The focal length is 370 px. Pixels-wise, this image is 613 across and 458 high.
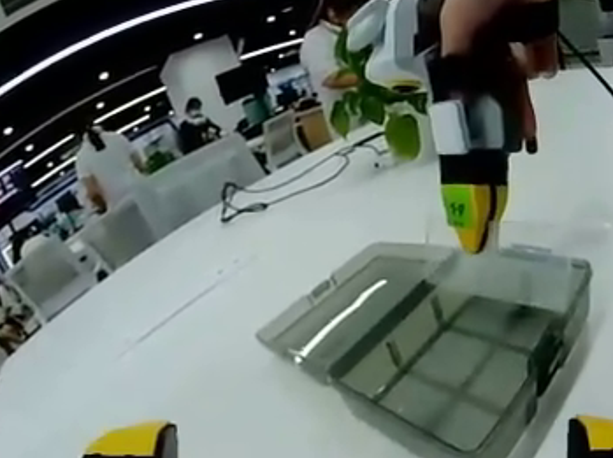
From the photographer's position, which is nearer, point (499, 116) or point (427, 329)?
point (499, 116)

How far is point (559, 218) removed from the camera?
1.098 ft

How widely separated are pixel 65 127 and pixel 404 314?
6367 millimetres

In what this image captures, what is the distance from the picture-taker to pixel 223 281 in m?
0.562

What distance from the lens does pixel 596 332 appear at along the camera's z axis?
19.2 cm

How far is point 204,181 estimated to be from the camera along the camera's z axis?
4.095 ft

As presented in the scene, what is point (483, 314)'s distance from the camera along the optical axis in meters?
0.264

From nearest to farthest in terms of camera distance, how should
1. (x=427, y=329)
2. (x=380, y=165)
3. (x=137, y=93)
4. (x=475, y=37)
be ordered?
(x=475, y=37) → (x=427, y=329) → (x=380, y=165) → (x=137, y=93)

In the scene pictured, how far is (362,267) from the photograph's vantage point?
1.217 ft

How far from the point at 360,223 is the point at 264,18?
18.932 ft

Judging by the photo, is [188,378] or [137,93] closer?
[188,378]

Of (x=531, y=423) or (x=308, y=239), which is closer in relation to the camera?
(x=531, y=423)

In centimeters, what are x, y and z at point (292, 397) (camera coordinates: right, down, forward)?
(-1.5, 13.4, 27.6)

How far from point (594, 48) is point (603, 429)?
18.847 feet

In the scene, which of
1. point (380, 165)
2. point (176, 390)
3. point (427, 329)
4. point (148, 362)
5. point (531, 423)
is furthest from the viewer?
point (380, 165)

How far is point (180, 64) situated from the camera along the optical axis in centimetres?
515.5

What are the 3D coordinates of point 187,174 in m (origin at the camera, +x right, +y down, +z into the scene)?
(-0.415, -0.191, 1.229)

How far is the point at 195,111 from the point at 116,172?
219.4cm

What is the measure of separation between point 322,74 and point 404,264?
149.6 centimetres

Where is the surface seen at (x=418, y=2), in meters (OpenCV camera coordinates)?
(0.067, -0.153, 0.206)

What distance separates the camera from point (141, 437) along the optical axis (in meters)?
0.087

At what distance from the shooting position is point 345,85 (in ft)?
4.998

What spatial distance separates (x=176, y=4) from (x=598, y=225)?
16.096 feet
